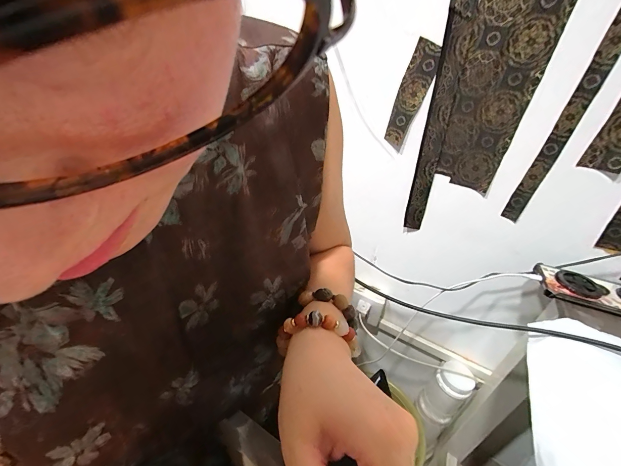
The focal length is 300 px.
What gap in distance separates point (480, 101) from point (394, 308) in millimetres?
491

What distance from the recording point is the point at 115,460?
0.204m

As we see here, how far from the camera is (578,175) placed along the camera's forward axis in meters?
0.474

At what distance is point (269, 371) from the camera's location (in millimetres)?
293

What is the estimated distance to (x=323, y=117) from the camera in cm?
25.6

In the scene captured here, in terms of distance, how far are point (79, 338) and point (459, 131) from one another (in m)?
0.577

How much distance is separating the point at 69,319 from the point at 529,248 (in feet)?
2.132

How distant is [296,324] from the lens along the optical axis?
237mm

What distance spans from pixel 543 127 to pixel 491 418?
58.1 cm

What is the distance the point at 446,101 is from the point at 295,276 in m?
0.426

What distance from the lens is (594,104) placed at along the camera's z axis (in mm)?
423

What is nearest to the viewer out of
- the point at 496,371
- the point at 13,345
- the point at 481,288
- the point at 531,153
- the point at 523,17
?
the point at 13,345

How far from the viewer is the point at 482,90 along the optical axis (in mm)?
485

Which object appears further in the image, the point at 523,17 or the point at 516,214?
the point at 516,214

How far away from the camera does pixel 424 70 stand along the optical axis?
20.09 inches

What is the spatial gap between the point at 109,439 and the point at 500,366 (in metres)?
0.769

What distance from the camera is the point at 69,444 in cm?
17.3

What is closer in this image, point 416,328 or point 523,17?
point 523,17

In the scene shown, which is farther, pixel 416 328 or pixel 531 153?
pixel 416 328

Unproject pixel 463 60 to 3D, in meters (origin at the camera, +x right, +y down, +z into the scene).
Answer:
(0.238, -0.269, 0.477)

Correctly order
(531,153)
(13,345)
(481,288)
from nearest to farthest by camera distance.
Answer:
(13,345)
(531,153)
(481,288)

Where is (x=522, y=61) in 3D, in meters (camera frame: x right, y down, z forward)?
(0.308, -0.250, 0.447)

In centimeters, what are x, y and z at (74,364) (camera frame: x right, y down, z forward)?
(-14.0, 7.8, 16.9)
